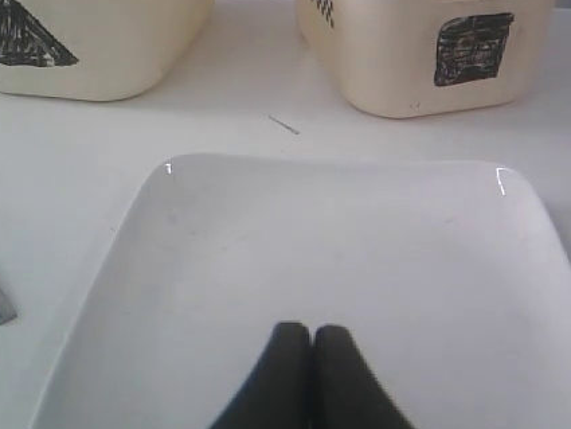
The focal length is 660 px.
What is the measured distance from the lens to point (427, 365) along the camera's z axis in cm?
32.4

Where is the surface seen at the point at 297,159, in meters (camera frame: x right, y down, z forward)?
(0.008, -0.039, 0.461)

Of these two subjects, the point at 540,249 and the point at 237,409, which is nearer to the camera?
the point at 237,409

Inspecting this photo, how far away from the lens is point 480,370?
320 mm

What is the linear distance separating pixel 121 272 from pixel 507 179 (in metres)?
0.239

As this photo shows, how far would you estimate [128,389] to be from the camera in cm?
32.1

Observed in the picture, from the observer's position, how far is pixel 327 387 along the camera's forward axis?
9.2cm

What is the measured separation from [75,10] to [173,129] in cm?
10.9

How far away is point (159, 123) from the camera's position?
52.0cm

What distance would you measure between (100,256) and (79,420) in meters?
0.117

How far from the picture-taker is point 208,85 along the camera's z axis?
0.568 meters

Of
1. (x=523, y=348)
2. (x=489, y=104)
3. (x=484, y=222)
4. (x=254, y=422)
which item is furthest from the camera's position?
(x=489, y=104)

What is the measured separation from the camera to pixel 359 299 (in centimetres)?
35.9

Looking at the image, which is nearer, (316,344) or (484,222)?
(316,344)

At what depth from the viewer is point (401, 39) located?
1.483 feet

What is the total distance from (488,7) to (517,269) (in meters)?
0.185

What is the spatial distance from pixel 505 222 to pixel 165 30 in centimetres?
31.9

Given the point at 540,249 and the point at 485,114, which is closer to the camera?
the point at 540,249

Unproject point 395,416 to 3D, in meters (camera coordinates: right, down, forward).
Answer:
(0.014, 0.025, 0.084)

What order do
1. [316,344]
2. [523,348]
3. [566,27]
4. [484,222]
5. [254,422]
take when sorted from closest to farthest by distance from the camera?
[254,422] → [316,344] → [523,348] → [484,222] → [566,27]

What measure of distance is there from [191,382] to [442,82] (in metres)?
0.289

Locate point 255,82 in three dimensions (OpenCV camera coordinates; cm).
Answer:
(-2.5, -11.3, 56.7)

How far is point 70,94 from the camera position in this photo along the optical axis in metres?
0.541
